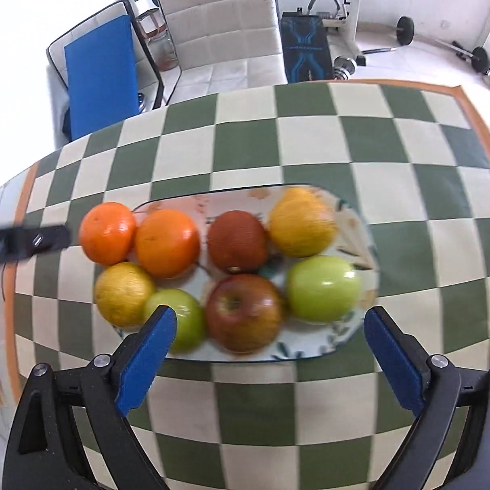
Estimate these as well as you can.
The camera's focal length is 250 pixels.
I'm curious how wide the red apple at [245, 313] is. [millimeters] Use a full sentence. The width across the red apple at [245, 313] works out to 57 mm.
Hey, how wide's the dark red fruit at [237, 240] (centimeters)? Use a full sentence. The true width of the dark red fruit at [237, 240] is 4.8 cm.
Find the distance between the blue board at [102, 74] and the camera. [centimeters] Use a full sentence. In this image, the depth of the blue board at [102, 74] is roughly 55.6 cm.
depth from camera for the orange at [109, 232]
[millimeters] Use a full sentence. From where the picture was taken, the orange at [109, 232] is about 187 mm away.
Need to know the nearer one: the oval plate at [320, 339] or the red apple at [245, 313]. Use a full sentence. Of the oval plate at [320, 339] and the red apple at [245, 313], the camera is closer to the red apple.
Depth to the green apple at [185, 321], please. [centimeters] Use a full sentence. The green apple at [185, 321] has a depth from the camera of 17.5 cm.
